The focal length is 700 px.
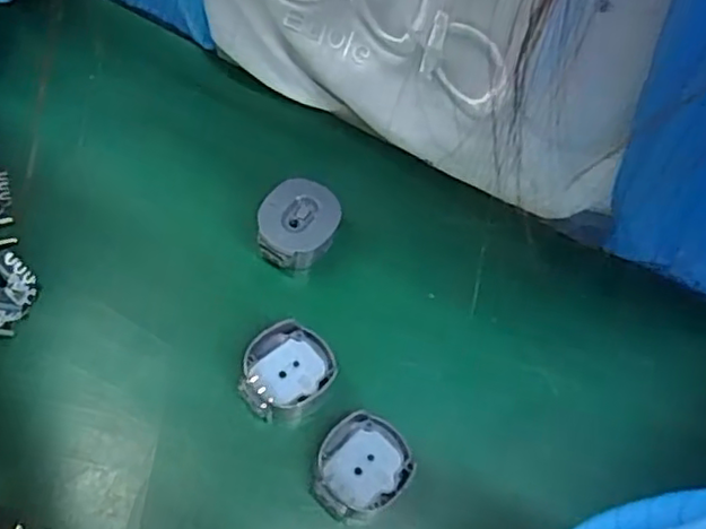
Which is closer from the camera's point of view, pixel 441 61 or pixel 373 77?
pixel 441 61

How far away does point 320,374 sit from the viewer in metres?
0.214

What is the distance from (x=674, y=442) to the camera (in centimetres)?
22.4

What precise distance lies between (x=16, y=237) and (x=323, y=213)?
10.3cm

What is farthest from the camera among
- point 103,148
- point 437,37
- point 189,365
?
point 103,148

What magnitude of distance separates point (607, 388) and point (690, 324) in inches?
1.63

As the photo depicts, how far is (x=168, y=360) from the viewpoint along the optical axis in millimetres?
218

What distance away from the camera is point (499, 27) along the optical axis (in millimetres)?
172

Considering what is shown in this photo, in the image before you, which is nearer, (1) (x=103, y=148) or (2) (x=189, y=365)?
(2) (x=189, y=365)

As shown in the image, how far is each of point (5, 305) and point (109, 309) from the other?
31mm

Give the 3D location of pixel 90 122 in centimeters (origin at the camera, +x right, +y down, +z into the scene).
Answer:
(-9.6, -5.2, 24.8)

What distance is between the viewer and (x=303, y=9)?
217mm

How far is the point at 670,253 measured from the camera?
0.729 feet

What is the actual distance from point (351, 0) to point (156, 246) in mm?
102

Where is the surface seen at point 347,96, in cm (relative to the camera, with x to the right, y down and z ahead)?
(-0.3, -5.9, 24.2)

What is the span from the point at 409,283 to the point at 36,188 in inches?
5.15

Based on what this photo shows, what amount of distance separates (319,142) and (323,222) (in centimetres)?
4.3

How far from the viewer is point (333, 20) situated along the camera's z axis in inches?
8.56

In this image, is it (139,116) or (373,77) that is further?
(139,116)

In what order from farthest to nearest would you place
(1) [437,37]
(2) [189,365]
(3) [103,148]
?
(3) [103,148], (2) [189,365], (1) [437,37]

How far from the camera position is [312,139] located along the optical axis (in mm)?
261

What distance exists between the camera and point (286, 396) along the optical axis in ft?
0.688

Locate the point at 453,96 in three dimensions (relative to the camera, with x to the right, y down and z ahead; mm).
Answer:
(29, -49, 206)
